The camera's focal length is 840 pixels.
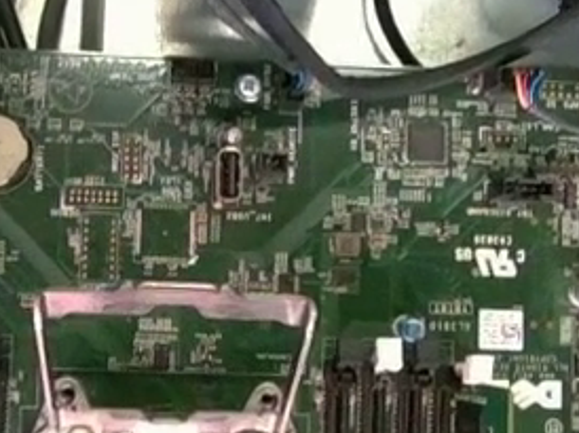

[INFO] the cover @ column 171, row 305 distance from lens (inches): 9
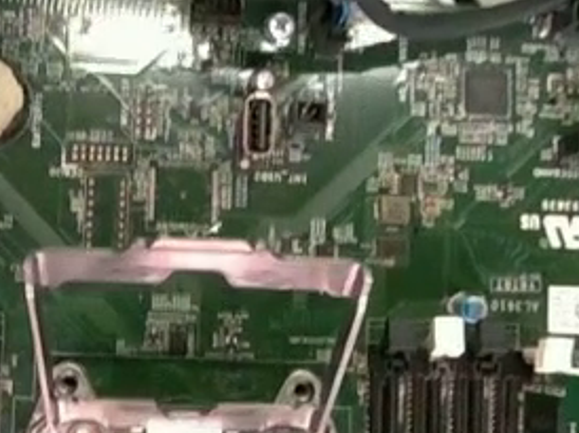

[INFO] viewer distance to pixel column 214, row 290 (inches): 8
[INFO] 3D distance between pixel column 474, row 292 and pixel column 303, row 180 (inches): 2
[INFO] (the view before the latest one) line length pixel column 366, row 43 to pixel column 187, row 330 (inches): 4
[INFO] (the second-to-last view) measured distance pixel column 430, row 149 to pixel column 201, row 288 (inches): 3
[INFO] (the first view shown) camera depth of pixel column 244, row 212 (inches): 9
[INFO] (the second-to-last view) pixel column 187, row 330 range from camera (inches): 9
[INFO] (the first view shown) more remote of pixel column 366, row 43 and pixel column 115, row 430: pixel column 366, row 43
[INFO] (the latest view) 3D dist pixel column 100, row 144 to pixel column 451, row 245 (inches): 3
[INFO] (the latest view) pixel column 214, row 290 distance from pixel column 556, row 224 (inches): 3
